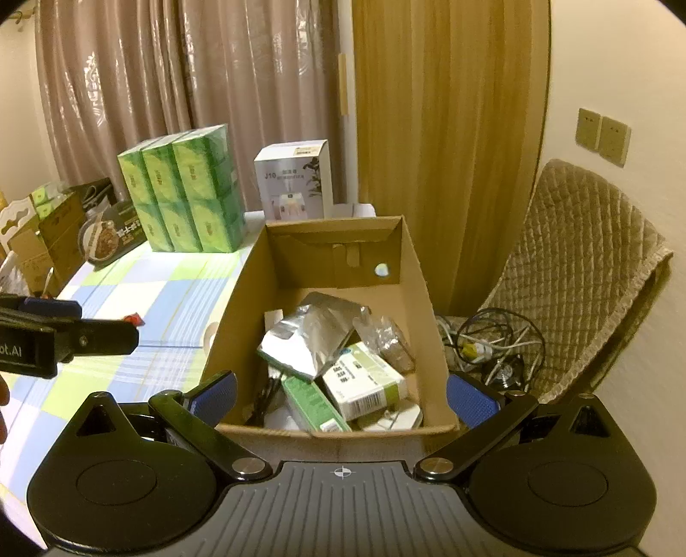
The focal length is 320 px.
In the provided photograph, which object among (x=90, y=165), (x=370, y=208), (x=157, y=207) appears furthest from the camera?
(x=90, y=165)

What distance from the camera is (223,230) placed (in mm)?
619

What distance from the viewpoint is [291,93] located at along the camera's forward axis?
126.0 cm

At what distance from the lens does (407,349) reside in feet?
1.292

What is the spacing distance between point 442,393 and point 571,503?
9.17 inches

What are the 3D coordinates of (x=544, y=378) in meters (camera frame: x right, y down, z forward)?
(0.463, 0.188, 0.609)

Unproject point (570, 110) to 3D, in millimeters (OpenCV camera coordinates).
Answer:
(542, -439, 519)

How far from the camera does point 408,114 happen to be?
64.7cm

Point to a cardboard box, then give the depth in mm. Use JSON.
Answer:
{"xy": [240, 300], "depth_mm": 366}

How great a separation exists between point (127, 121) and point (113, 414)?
184.2 centimetres

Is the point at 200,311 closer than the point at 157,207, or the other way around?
the point at 200,311

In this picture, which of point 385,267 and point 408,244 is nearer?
point 408,244

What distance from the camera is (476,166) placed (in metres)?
0.729

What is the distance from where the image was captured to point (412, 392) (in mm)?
371

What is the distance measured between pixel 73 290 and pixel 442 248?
1.008 m

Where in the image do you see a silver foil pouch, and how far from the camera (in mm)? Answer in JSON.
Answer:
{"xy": [309, 339], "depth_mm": 371}

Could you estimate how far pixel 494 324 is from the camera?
82.3 cm

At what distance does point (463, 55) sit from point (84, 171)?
2.076 m

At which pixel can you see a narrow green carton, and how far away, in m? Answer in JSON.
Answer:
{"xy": [311, 401], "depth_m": 0.319}

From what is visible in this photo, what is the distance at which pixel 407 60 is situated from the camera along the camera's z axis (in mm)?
562
